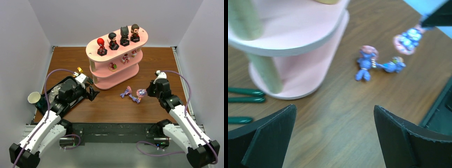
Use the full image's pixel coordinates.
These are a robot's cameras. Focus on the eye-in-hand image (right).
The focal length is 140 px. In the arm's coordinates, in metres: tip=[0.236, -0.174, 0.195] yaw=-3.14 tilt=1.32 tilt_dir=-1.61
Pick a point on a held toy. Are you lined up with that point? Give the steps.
Held toy: pixel (408, 39)
Where the gripper would land, going straight down: (323, 132)
Gap right in the image ≈ 0.190 m
Gap up in the image ≈ 0.211 m
Image right, in the arm's axes = (cos(yaw), sin(yaw)) = (cos(-3.14), sin(-3.14)) = (-1.000, -0.002)
Image up, in the arm's axes = (-sin(yaw), cos(yaw)) = (0.002, -1.000)
Move = gap right * image right + gap up * image up = 0.190 * (-1.000, -0.002) + 0.211 * (0.002, -1.000) = (-0.190, -0.211) m
Target = tip + move = (0.236, -0.174) + (-0.190, -0.211) = (0.046, -0.385) m
Length of the move = sqrt((-0.190)^2 + (-0.211)^2) = 0.284 m
Lined up (within 0.02 m)? 0.284 >= 0.02, so no
